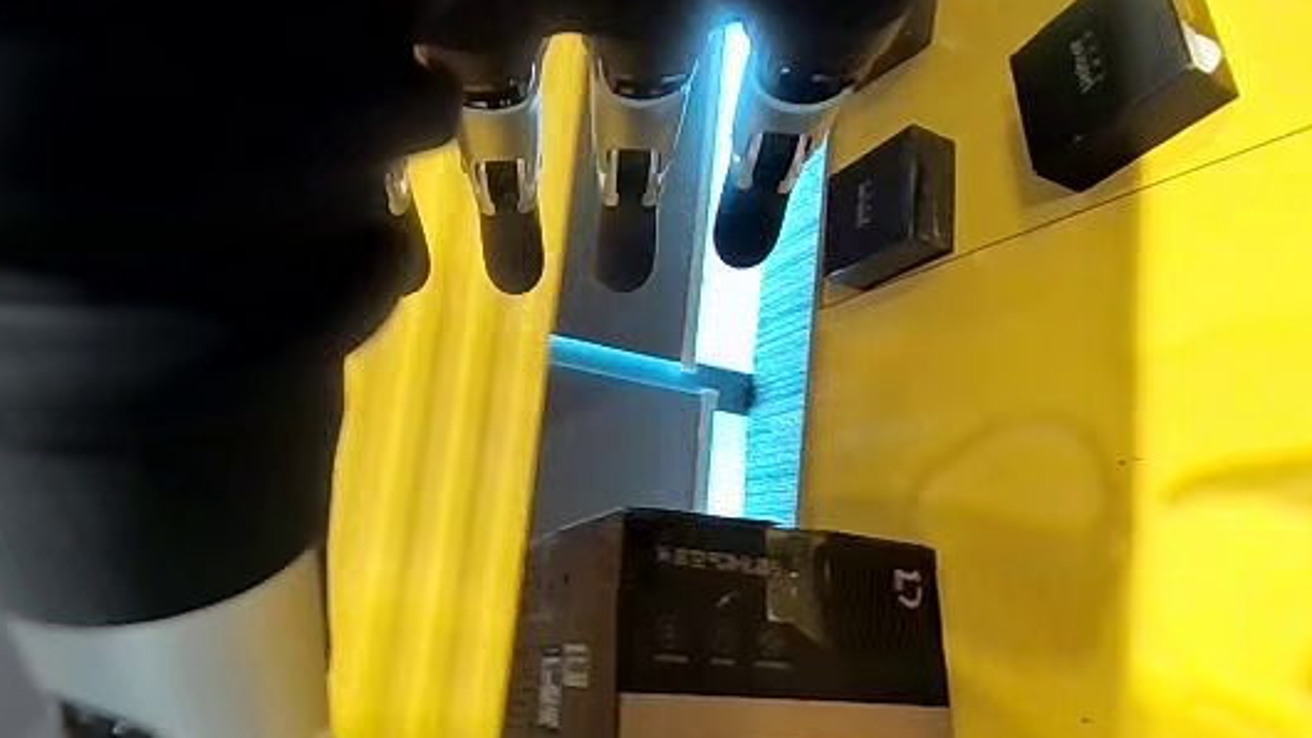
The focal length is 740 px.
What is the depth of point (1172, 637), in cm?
41.1
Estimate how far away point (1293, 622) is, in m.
0.364
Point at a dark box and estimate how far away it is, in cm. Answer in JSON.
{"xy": [1127, 68], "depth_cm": 45.0}
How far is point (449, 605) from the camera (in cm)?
22.5
